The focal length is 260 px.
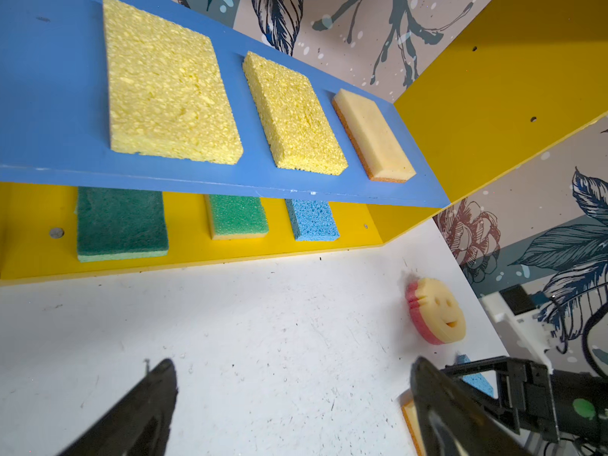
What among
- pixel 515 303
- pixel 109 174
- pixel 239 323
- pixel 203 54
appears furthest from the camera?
pixel 515 303

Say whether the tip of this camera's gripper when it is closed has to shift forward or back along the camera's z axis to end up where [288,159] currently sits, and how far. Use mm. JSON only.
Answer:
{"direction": "forward", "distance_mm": 110}

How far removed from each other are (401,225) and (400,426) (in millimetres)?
278

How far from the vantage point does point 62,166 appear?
4.78 inches

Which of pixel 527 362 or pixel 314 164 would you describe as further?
pixel 527 362

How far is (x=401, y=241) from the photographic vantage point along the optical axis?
0.554m

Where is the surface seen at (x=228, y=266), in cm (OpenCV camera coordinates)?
(-9.2, 4.3, 30.4)

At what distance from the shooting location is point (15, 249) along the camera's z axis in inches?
7.63

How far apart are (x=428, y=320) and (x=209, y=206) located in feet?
1.261

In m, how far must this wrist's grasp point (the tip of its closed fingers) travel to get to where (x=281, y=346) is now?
0.218

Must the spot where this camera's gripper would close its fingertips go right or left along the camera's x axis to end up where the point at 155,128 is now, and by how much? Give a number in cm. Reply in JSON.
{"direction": "left", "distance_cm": 8.2}

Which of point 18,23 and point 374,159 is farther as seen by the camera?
point 374,159

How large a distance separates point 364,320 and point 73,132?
1.249ft

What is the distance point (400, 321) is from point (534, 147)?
29.1 cm

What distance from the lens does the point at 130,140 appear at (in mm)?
136

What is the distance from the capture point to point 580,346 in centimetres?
56.1

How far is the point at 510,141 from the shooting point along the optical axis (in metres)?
0.343

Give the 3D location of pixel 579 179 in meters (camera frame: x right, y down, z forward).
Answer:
(0.555, -0.092, 0.541)

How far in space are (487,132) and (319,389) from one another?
384 mm

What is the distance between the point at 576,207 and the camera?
1.794ft

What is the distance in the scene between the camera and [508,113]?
0.344 metres

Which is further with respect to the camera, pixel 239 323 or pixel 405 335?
pixel 405 335

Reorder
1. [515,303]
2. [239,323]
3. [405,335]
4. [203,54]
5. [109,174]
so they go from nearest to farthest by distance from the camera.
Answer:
[109,174] → [203,54] → [239,323] → [515,303] → [405,335]

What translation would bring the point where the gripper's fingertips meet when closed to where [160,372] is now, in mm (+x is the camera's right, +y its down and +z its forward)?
(-43, -4, -12)

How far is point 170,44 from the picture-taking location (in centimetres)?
18.2

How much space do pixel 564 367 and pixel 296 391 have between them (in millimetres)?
649

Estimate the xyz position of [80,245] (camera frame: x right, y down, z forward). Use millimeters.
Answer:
(-186, 13, 205)
